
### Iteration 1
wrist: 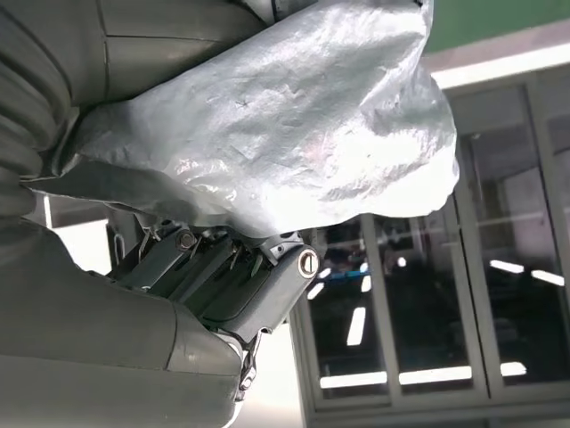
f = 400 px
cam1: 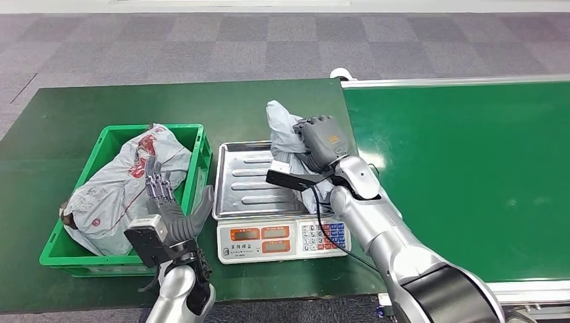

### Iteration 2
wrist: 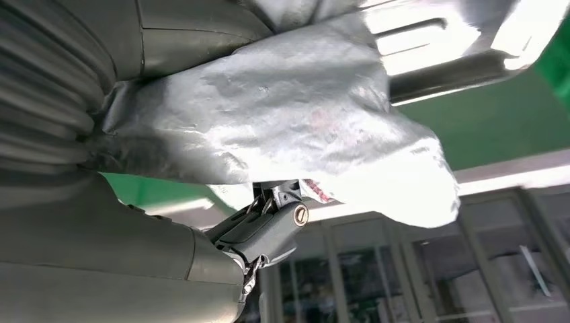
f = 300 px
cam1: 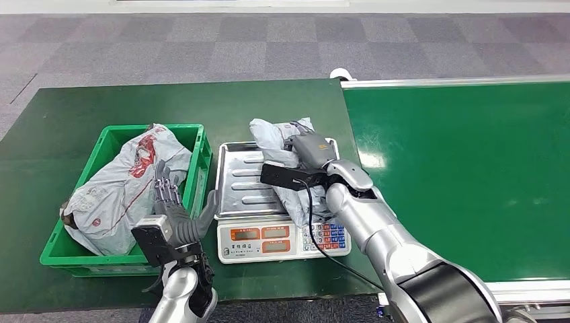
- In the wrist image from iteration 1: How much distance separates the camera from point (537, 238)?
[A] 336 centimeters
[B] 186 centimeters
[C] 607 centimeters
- [B] 186 centimeters
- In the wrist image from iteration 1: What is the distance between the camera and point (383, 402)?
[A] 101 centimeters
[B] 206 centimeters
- [B] 206 centimeters
